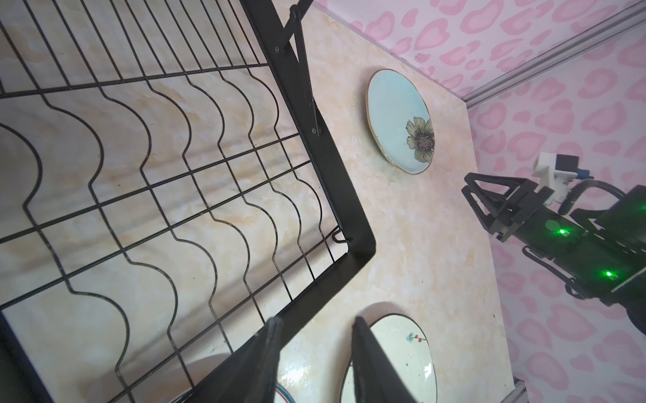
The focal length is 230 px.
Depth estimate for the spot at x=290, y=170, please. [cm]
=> 28.4 centimeters from the camera.
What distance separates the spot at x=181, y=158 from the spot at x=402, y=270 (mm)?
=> I'd say 363 millimeters.
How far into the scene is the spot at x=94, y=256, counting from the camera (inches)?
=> Close to 7.1 inches.
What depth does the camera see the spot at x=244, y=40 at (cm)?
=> The camera is 28.5 centimeters from the spot at x=244, y=40.
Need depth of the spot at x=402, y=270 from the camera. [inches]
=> 15.4 inches or so.
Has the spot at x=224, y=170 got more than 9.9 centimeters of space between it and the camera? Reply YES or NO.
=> YES
